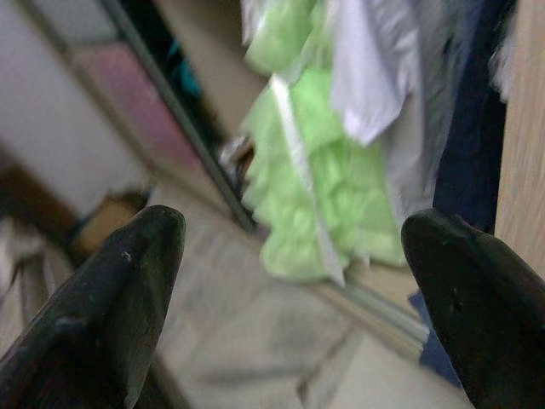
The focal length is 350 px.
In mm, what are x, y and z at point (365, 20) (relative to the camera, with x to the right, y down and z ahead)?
(92, -188, 353)

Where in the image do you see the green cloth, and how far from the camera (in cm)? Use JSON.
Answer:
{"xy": [315, 179], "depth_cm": 67.8}

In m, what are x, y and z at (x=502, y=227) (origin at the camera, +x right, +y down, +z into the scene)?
(0.192, 0.021, 0.291)

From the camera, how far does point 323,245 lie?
2.572 feet

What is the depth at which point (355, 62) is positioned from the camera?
0.378m

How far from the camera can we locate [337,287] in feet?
3.008

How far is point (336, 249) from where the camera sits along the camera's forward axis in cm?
80.1

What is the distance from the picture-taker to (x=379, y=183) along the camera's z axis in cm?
57.8

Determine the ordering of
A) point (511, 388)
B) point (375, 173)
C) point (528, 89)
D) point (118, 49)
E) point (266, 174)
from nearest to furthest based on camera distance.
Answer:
1. point (511, 388)
2. point (528, 89)
3. point (375, 173)
4. point (266, 174)
5. point (118, 49)

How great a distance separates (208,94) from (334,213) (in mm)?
497

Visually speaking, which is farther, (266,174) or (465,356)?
(266,174)

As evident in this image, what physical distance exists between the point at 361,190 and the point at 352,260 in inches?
10.81

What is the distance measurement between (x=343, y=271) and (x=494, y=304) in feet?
2.743

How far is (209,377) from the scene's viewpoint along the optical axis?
0.896 m

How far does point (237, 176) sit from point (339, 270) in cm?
42.3

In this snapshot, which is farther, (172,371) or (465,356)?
(172,371)

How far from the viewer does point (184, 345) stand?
978 millimetres

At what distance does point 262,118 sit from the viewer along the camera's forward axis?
67.8 centimetres
